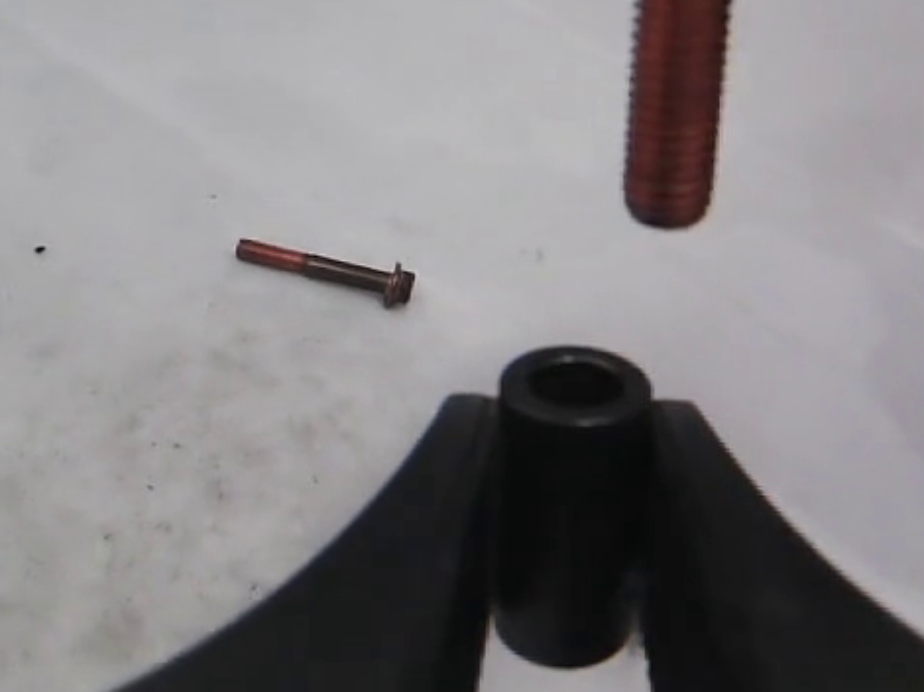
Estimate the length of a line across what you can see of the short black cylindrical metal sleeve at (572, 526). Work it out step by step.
Physical span ~ 3.6 cm
Edge pixels: (568, 667), (578, 347)
Span in the image = sqrt((578 - 568)**2 + (667 - 347)**2) = 320 px
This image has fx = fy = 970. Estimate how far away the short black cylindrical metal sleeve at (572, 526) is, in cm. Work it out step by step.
Depth = focal length * physical span / span in the image = 970 * 3.6 / 320 = 10.9 cm
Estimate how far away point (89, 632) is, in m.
0.263
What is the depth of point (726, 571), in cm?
7.9
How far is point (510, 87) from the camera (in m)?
0.650
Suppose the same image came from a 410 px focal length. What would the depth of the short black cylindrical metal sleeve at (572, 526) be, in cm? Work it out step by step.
Depth = focal length * physical span / span in the image = 410 * 3.6 / 320 = 4.6 cm
